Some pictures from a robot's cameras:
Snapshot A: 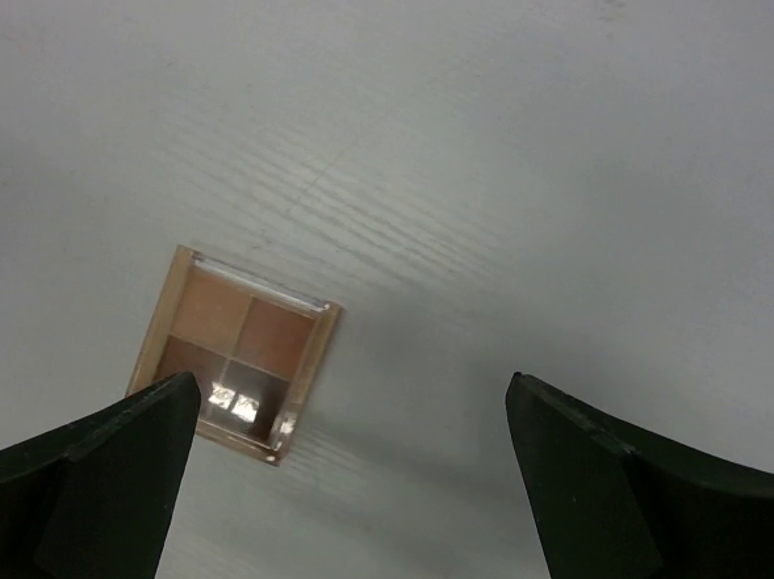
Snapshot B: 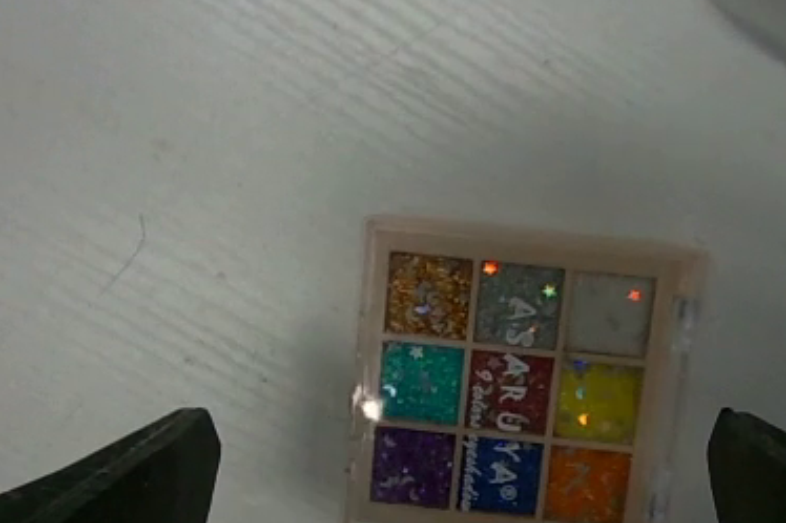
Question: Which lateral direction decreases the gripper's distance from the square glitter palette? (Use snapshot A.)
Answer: Left.

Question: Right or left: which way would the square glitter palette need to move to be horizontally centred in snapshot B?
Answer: Left.

